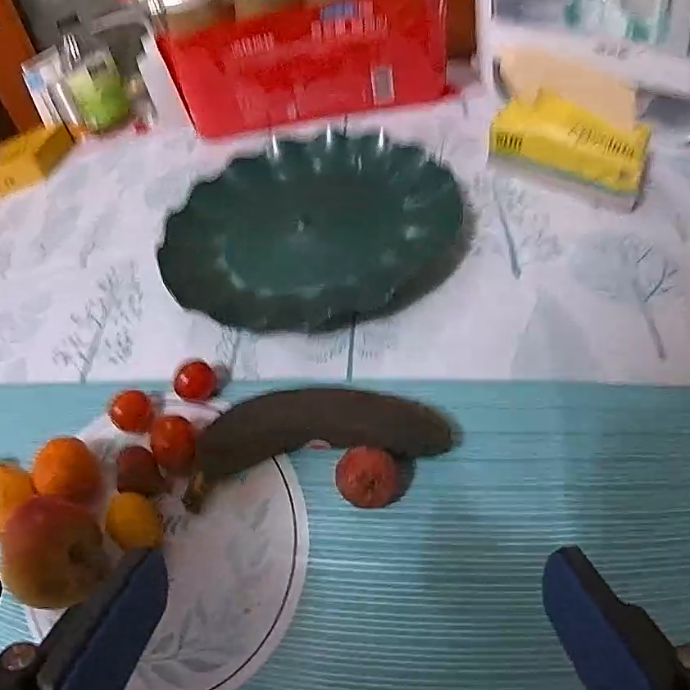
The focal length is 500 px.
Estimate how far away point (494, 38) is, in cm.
36.4
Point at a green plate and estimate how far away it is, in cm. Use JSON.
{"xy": [319, 233], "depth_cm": 37.8}
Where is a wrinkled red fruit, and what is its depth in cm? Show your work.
Position in the image: (364, 474)
Opposite edges: (335, 477), (398, 477)
Span in pixels = 398 - 335 = 63 px
Real span ≈ 3.2 cm
Depth = focal length · real span / span in pixels = 500 · 3.2 / 63 = 25.4 cm
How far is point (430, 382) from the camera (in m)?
0.303
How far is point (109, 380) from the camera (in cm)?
34.1
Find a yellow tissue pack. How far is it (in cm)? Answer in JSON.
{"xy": [547, 133], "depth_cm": 34.4}
